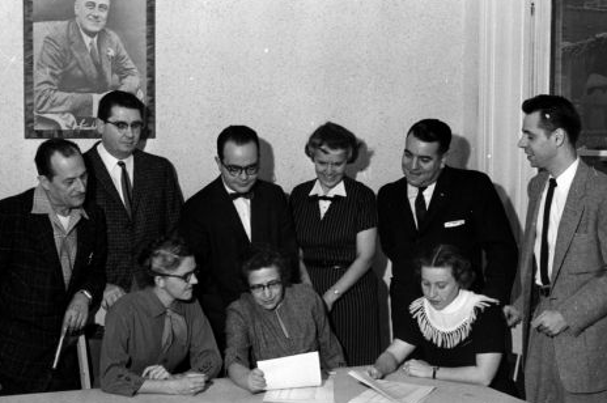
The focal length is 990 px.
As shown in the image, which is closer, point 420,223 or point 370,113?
point 420,223

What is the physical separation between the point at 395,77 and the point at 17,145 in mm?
1935

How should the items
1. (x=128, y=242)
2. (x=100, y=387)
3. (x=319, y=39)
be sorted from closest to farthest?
1. (x=100, y=387)
2. (x=128, y=242)
3. (x=319, y=39)

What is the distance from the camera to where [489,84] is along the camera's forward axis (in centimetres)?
512

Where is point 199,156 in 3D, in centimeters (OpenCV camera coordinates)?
(-49, -21, 465)

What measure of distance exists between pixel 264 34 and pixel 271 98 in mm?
307

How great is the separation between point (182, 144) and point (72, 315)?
1.22 meters

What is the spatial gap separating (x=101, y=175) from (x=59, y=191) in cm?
40

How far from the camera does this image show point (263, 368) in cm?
328

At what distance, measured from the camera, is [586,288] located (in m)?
3.52

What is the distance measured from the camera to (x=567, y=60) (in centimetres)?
486

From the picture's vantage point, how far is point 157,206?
4.15 meters

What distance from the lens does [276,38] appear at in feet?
15.7

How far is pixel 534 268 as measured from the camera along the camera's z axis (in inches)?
150

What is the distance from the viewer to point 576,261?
360cm

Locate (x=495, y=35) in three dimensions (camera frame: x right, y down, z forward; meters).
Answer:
(0.98, -0.84, 5.09)

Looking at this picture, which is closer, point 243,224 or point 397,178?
point 243,224

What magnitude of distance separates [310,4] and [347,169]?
0.84m

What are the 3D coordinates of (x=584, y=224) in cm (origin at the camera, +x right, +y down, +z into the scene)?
(101, 8, 359)

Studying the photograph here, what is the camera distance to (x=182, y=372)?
3.70 metres

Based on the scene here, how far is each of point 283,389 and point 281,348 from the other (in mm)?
446

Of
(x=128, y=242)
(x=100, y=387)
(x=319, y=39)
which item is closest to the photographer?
(x=100, y=387)

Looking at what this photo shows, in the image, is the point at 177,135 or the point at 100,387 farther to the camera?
the point at 177,135
